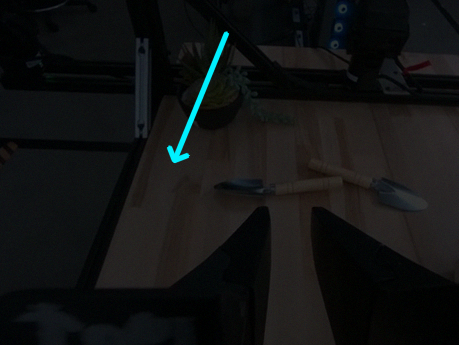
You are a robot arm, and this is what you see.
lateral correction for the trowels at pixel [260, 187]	Left.
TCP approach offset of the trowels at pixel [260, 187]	29.1 cm.
